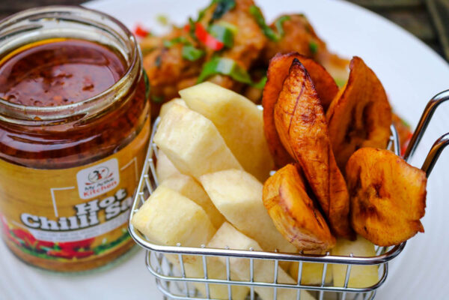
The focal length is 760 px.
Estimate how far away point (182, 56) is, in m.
0.448
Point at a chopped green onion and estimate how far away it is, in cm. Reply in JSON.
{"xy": [224, 70], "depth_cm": 43.2}
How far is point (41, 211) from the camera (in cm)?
36.9
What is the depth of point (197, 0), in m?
0.556
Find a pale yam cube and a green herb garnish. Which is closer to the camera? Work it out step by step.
Pale yam cube: pixel (233, 124), depth ≈ 35.9 cm
Green herb garnish: pixel (263, 24), depth ≈ 45.6 cm
Comparison: 35.9 < 45.6
Closer to the camera: pale yam cube
